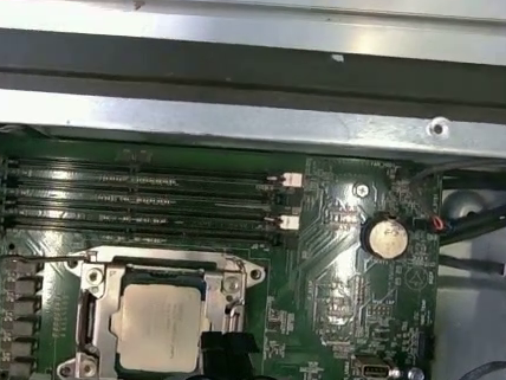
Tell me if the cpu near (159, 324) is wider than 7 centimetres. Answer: no
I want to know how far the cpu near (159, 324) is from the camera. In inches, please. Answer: 9.3 inches
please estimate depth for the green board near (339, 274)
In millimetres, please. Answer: 247 millimetres
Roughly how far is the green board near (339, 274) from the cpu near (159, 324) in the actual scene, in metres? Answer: 0.098 metres
